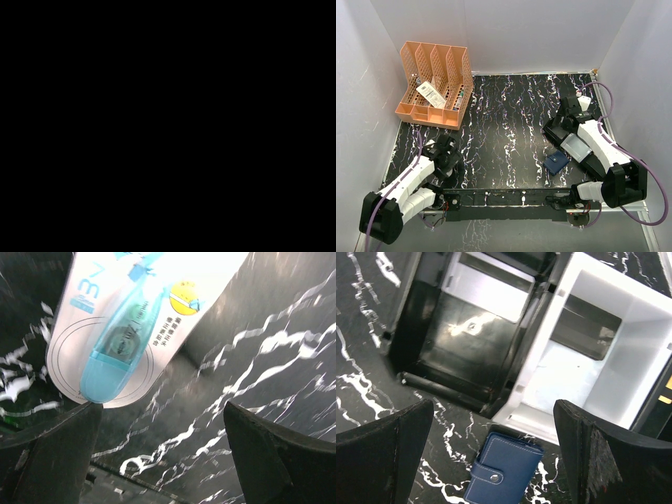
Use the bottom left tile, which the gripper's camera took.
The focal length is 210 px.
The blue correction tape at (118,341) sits 108 mm from the camera.
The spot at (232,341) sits 147 mm from the camera.
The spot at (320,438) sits 237 mm from the camera.
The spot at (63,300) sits 112 mm from the camera.
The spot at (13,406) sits 146 mm from the camera.
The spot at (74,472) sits 107 mm from the camera.
